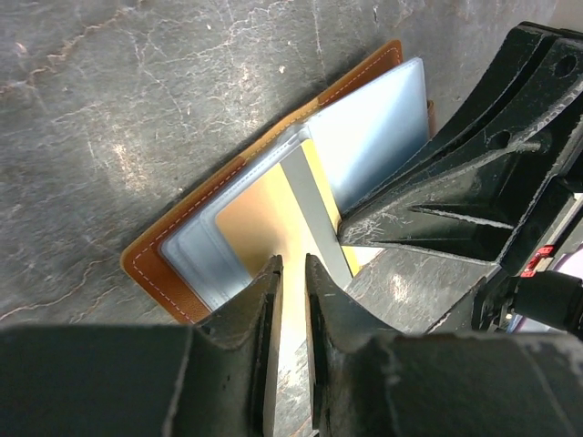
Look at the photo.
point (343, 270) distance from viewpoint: 193 millimetres
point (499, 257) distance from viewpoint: 174 millimetres
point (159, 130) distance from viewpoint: 118 millimetres
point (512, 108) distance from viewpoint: 145 millimetres
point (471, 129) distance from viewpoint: 159 millimetres
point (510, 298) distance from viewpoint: 404 millimetres
